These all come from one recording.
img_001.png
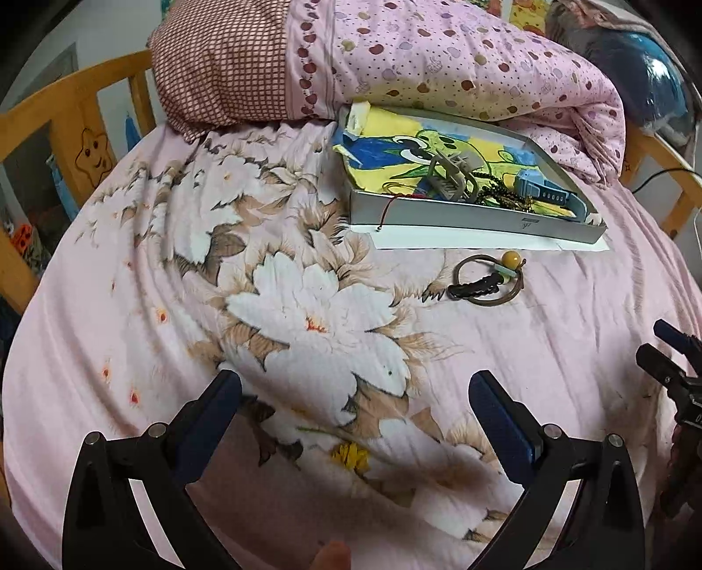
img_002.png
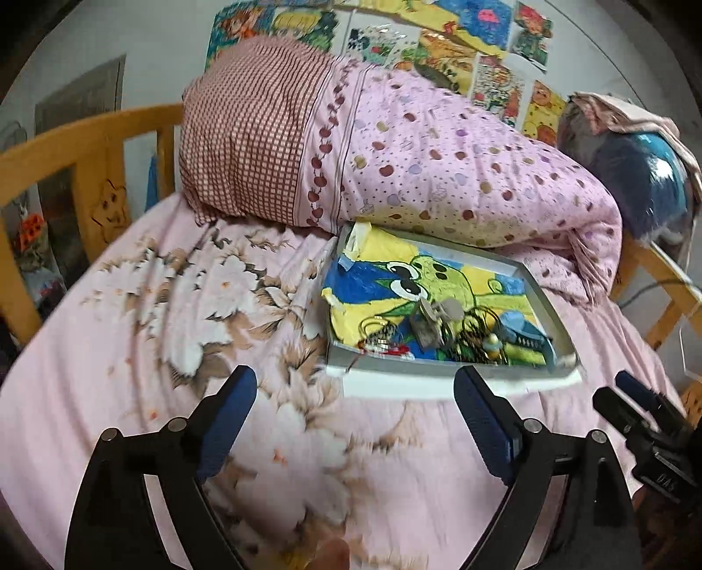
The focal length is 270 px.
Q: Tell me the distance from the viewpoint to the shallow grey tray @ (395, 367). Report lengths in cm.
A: 25.2
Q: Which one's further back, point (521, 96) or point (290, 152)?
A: point (521, 96)
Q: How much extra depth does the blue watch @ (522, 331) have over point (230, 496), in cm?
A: 14.8
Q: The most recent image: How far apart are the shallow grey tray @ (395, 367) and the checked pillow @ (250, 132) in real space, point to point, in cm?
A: 36.8
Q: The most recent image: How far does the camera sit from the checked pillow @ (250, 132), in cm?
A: 32.0
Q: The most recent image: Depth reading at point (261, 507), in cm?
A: 13.8
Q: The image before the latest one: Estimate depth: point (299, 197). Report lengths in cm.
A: 22.4
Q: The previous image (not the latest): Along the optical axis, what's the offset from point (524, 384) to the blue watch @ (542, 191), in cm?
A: 8.8
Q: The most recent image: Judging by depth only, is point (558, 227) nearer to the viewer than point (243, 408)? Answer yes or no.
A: no
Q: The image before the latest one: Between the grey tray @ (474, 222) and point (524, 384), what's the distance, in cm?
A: 15.4
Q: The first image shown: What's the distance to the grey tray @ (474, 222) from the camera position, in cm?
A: 23.1
